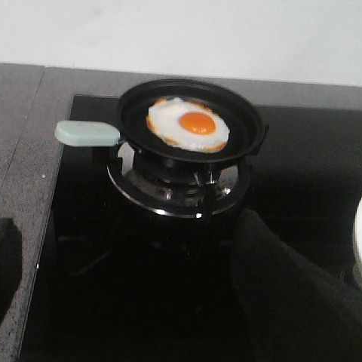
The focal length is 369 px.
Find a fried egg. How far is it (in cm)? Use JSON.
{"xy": [188, 124], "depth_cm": 41.1}
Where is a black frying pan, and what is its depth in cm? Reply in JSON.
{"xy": [137, 114], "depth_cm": 42.7}
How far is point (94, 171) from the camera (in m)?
0.451
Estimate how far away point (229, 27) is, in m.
0.620
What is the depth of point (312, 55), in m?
0.656
